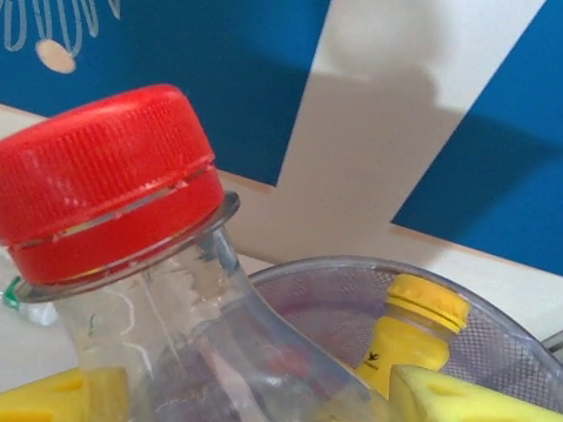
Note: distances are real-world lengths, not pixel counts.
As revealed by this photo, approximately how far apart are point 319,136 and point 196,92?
0.378ft

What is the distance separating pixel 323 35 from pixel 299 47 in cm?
2.1

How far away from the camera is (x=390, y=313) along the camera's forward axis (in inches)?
9.76

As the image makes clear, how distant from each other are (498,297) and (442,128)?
265mm

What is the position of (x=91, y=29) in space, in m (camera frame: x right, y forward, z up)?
(-0.159, 0.377, 0.151)

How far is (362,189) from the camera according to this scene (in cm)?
45.7

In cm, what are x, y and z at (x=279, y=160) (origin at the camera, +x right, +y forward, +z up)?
(-0.3, 45.1, 4.9)

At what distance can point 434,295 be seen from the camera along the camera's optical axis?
0.238 metres

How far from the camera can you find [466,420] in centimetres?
7.0

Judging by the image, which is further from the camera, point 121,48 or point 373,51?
point 121,48

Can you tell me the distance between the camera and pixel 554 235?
17.51 inches

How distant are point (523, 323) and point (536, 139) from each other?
302 mm

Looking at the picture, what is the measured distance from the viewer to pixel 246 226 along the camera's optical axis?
0.549 m

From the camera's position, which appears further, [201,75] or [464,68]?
[201,75]

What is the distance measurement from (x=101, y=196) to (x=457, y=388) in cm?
6.7

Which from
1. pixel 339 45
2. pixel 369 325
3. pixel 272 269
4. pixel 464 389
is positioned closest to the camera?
pixel 464 389

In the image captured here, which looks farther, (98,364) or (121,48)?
(121,48)

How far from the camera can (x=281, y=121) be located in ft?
1.351

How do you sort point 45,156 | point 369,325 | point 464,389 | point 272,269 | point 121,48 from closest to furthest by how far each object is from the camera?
1. point 45,156
2. point 464,389
3. point 272,269
4. point 369,325
5. point 121,48

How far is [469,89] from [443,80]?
20mm

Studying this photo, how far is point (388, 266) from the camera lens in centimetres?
27.1

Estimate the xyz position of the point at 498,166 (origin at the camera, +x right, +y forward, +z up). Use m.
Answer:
(0.181, 0.396, 0.037)

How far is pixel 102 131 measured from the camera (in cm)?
5.9
